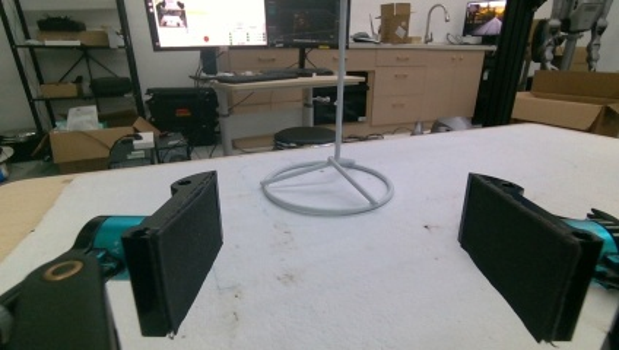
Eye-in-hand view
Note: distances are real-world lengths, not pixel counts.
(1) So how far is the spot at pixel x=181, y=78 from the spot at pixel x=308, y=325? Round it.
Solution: 3.0 m
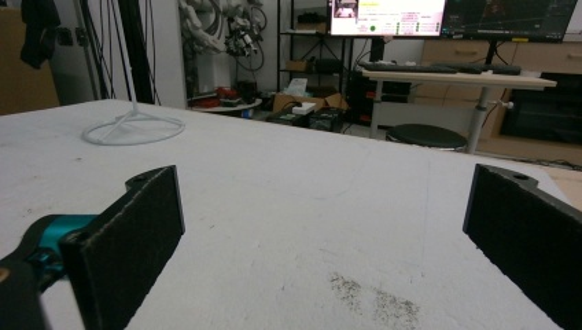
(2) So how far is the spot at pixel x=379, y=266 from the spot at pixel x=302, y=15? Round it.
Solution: 3.3 m
